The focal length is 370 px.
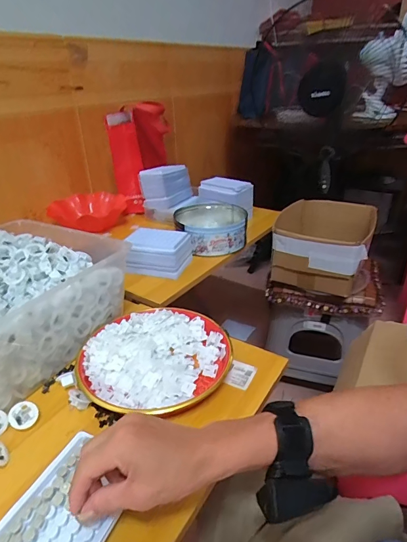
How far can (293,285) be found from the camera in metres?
0.92

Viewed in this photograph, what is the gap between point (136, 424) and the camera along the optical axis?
323mm

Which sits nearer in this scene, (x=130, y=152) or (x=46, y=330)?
(x=46, y=330)

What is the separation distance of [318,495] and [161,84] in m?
0.98

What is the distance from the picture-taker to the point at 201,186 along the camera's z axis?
985 millimetres

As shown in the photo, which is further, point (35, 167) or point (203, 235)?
point (35, 167)

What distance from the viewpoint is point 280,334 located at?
103.6cm

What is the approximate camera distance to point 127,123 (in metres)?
0.87

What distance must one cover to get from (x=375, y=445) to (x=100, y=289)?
40.9 centimetres

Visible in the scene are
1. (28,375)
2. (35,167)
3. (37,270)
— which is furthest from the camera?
(35,167)

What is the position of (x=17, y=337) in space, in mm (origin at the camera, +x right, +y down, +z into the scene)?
(-225, 81, 444)

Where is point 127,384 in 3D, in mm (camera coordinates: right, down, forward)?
(-102, 153, 493)

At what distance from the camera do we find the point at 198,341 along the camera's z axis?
0.57m

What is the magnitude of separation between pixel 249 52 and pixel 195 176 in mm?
553

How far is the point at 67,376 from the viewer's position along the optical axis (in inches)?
19.53

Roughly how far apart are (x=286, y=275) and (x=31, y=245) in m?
0.58

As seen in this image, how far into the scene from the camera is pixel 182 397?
47.4 cm

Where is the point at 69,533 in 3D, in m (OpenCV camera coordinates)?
(-0.122, 0.239, 0.334)

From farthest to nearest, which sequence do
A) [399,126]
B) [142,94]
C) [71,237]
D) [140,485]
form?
[399,126] → [142,94] → [71,237] → [140,485]

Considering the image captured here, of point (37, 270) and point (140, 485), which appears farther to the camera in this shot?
point (37, 270)

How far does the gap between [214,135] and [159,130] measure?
45.1 centimetres

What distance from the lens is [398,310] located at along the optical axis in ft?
4.49

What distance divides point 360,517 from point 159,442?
0.22 m
